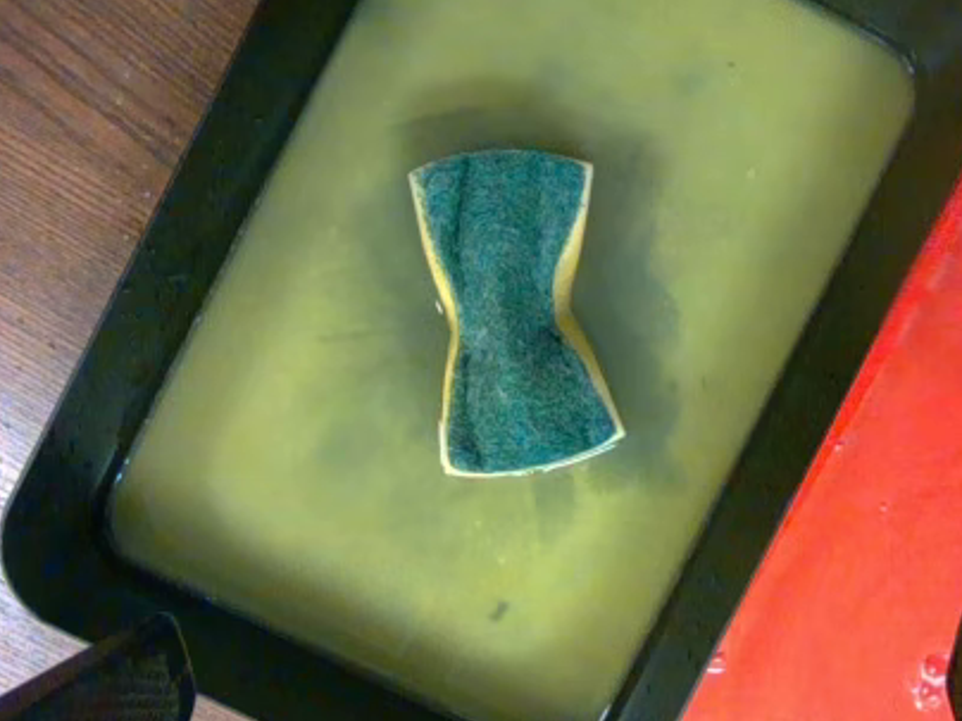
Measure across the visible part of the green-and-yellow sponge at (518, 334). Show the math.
Real size ≈ 9.0 cm
Opposite edges: (498, 151), (533, 470)
Size in pixels = sqrt((533 - 498)^2 + (470 - 151)^2) = 321 px
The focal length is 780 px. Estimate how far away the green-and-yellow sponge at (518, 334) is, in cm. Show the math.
Depth = focal length * real size / size in pixels = 780 * 9.0 / 321 = 21.9 cm
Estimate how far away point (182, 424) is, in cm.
23.8
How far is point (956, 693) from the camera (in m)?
0.095
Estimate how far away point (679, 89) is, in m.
0.245
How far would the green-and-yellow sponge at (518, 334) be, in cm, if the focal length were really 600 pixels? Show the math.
Depth = focal length * real size / size in pixels = 600 * 9.0 / 321 = 16.8 cm
